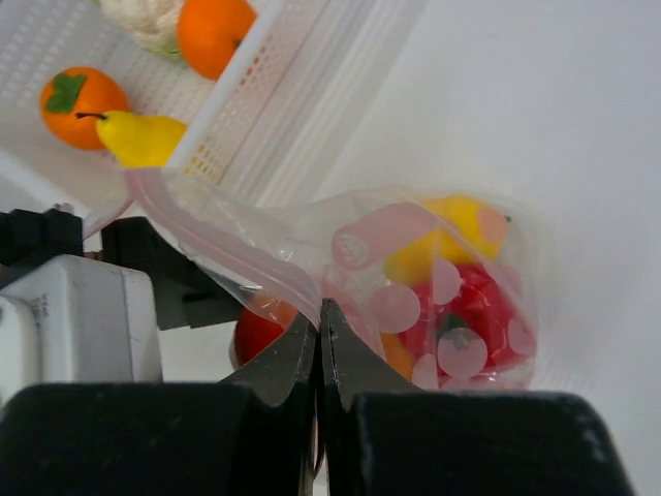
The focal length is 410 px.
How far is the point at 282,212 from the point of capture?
35.9 centimetres

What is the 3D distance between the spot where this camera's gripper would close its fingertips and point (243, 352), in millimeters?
81

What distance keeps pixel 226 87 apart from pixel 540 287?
27.5 centimetres

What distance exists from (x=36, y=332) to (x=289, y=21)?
0.325 metres

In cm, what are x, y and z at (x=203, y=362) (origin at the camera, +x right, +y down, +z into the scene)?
(-11.4, 10.0, 36.3)

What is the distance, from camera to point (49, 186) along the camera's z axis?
0.311 metres

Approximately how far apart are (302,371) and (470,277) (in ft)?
0.739

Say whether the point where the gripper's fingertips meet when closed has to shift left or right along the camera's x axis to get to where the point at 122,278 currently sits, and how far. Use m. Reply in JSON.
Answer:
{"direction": "left", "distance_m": 0.049}

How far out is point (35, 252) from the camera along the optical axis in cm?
9.3

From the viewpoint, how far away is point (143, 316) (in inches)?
4.11

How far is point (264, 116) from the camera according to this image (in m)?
0.394

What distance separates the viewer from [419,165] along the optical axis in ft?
1.140

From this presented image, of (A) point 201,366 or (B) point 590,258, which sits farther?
(A) point 201,366

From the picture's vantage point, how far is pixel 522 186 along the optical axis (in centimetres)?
32.3

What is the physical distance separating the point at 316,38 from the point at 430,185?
19.1cm

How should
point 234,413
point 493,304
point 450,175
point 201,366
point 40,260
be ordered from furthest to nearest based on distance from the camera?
point 201,366, point 450,175, point 493,304, point 40,260, point 234,413

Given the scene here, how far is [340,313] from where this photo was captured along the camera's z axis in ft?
0.431

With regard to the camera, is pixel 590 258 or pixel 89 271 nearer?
pixel 89 271

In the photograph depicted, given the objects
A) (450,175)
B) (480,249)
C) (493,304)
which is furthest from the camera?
(450,175)

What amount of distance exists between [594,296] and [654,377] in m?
0.064

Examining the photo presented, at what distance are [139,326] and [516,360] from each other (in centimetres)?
25.3

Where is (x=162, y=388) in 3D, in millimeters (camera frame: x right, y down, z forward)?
(-14, 12, 34)

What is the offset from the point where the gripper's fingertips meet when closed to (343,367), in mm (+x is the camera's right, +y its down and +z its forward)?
(6, 5, -62)

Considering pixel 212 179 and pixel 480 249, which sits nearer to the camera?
pixel 480 249

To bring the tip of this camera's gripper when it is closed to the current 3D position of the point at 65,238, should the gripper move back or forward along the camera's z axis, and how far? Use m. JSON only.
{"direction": "back", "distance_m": 0.051}

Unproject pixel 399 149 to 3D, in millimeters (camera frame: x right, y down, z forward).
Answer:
(60, -90, 355)

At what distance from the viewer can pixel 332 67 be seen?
15.25 inches
